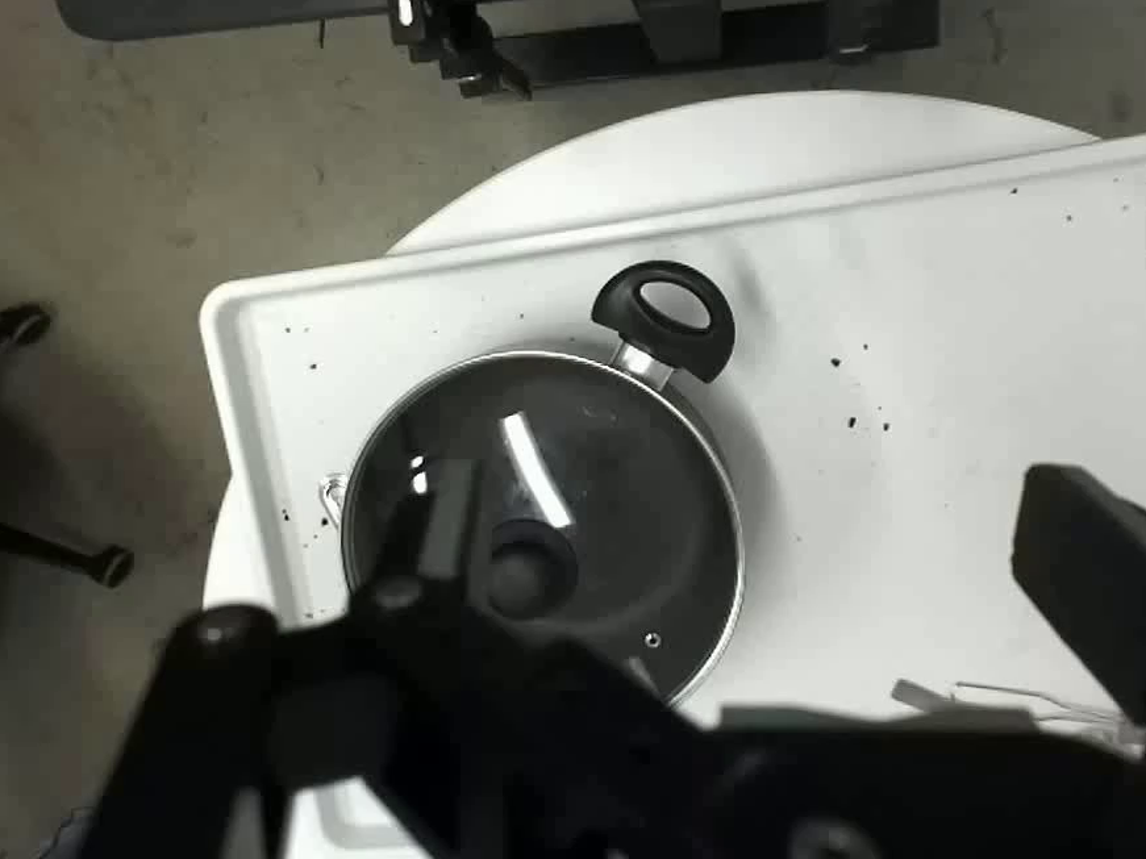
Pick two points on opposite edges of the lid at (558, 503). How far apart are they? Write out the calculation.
Physical size: about 25.1 cm
Edges: (371, 437), (739, 567)
Apparent size = sqrt((739 - 371)^2 + (567 - 437)^2) = 390 px
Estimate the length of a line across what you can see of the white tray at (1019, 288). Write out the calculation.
Physical size: about 35.6 cm
Edges: (712, 207), (792, 704)
Apparent size = sqrt((792 - 712)^2 + (704 - 207)^2) = 503 px
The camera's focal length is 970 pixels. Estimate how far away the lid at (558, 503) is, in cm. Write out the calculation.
Depth = focal length * physical size / apparent size = 970 * 25.1 / 390 = 62.4 cm
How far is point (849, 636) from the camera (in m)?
0.673
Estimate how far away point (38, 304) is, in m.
1.668
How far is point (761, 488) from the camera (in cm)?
66.5
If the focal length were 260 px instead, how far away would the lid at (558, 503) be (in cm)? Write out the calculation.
Depth = focal length * physical size / apparent size = 260 * 25.1 / 390 = 16.7 cm
